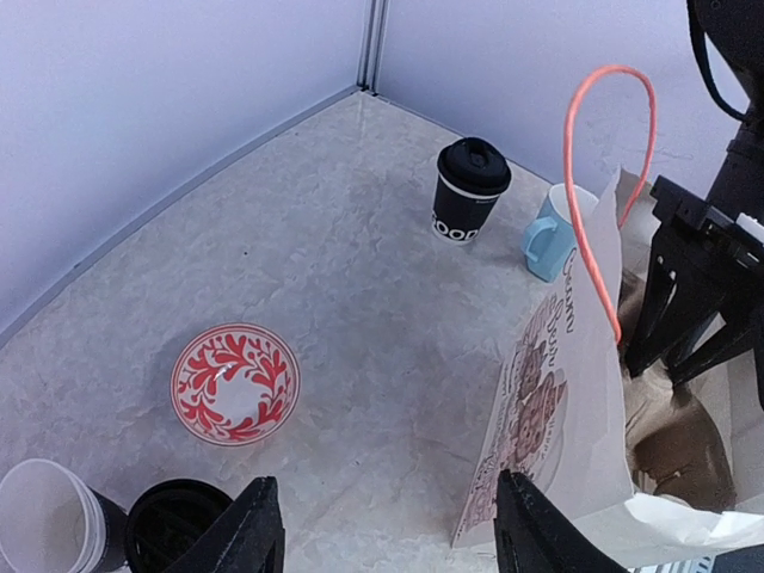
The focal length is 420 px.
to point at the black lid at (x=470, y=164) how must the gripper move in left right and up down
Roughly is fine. Right: 10cm / up: 1cm
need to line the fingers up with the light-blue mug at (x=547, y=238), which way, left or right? Right
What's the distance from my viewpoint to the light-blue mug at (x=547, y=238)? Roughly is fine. 47cm
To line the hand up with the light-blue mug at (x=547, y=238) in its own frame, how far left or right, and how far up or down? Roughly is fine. Right: 19cm / down: 7cm
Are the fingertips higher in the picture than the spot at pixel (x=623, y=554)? Yes
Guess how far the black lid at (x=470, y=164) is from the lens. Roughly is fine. 46cm
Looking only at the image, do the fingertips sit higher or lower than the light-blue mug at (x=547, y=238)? Lower
